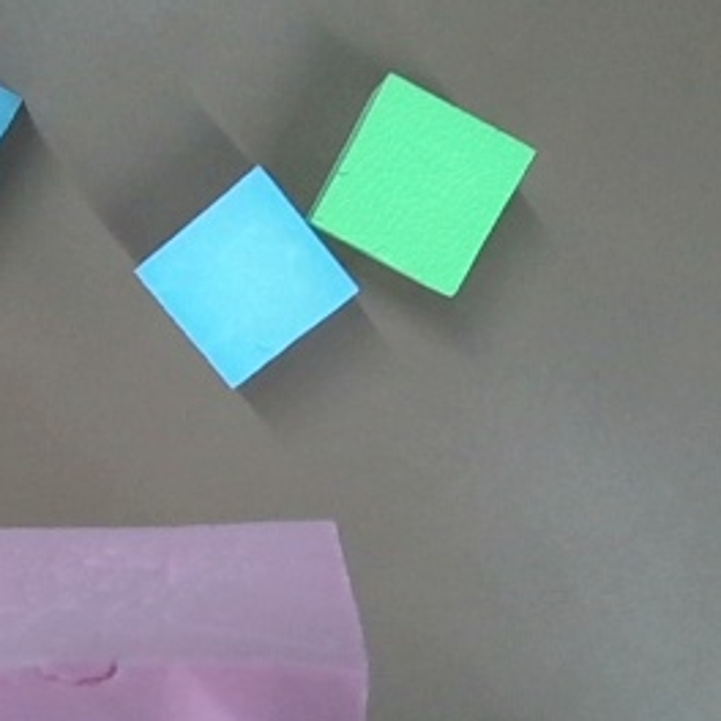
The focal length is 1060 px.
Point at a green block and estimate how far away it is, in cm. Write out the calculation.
Pixel: (424, 178)
Edges: (380, 259), (461, 111)
Size in pixels = √((461 − 380)² + (259 − 111)²) = 169 px
True size ≈ 5.9 cm
Distance = focal length × true size / size in pixels = 1060 × 5.9 / 169 = 37.0 cm
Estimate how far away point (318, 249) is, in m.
0.394
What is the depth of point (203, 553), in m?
0.165
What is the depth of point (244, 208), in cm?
39.2
